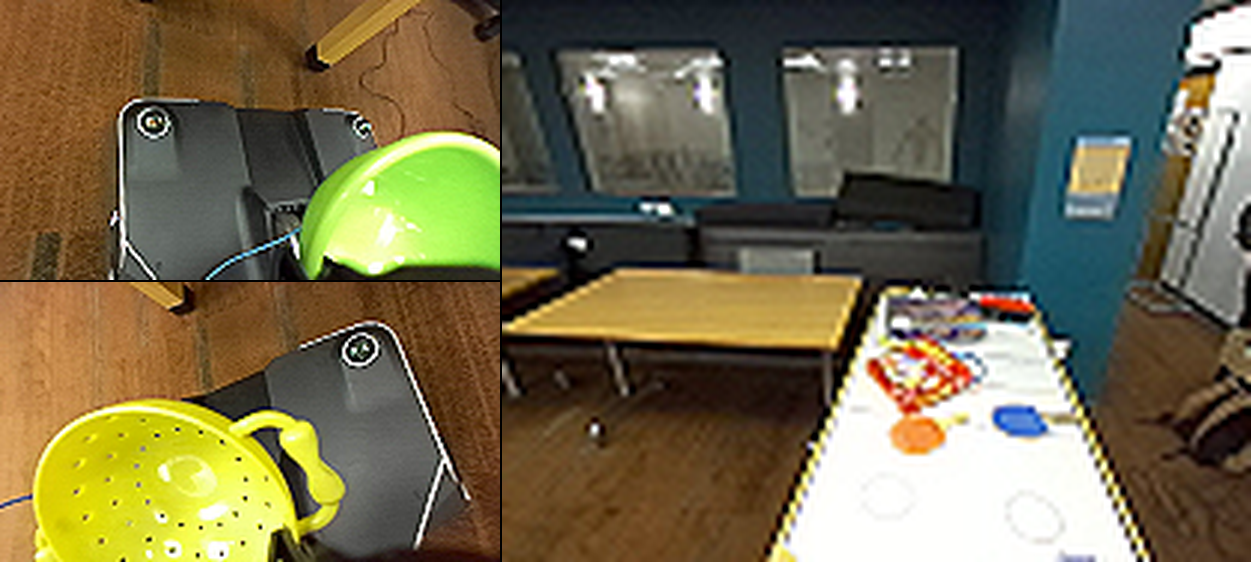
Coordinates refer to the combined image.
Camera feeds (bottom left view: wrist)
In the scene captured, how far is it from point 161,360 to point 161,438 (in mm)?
953

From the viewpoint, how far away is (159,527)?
156 mm

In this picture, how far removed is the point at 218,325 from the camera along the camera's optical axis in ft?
2.979

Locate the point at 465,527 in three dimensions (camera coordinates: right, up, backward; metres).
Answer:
(0.458, -0.225, -0.571)

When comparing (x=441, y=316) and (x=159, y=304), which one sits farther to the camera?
(x=159, y=304)

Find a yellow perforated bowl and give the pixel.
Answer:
[156, 498]

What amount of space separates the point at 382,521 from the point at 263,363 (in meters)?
0.568

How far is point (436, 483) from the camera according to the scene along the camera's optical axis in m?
0.351

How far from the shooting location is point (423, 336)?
2.071 ft

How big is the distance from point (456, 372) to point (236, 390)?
0.490 meters

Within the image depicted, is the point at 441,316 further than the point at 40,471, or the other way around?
the point at 441,316

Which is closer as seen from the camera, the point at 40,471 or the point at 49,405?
the point at 40,471

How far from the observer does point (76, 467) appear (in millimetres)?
137

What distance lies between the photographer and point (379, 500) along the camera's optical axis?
37.9 centimetres

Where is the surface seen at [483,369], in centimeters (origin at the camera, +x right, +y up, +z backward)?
(50.0, 11.2, -57.6)

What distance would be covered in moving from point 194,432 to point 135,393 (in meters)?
1.047

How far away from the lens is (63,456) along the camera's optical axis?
130 mm

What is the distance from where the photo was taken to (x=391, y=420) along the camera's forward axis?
0.391 meters
